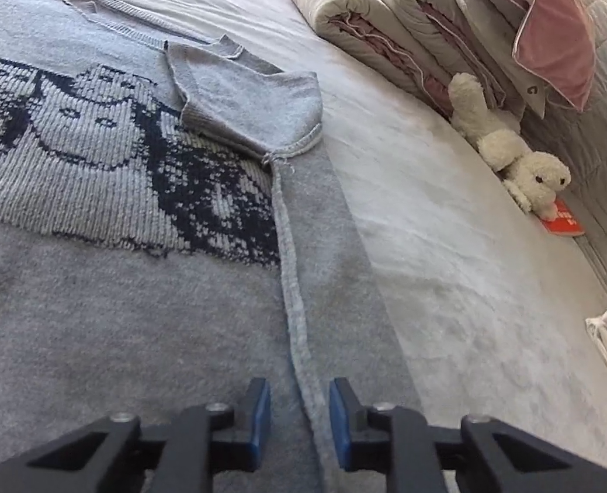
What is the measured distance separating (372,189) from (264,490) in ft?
0.958

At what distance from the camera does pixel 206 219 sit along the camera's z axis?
0.215 meters

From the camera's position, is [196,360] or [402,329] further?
[402,329]

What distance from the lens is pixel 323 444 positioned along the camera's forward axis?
0.158 metres

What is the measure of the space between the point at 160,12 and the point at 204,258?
1.156 feet

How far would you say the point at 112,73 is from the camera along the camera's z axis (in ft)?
0.859

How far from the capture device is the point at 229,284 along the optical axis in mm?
195

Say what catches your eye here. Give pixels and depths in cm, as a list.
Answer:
- grey sweater (69, 235): 16.1 cm
- plush toy (513, 148): 75.0 cm
- bed (448, 235): 42.2 cm

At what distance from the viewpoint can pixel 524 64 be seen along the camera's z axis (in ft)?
2.226

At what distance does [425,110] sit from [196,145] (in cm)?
62.8

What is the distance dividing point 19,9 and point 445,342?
413mm

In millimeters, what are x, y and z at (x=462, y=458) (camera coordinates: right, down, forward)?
(36, 47, 86)

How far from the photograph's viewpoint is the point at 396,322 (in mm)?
257

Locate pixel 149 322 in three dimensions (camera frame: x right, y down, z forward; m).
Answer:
(-0.058, 0.028, 0.157)

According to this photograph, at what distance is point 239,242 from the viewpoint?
0.717ft

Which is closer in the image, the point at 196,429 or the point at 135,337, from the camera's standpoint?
the point at 196,429

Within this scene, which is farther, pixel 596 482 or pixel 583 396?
pixel 583 396

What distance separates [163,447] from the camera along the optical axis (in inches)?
3.33
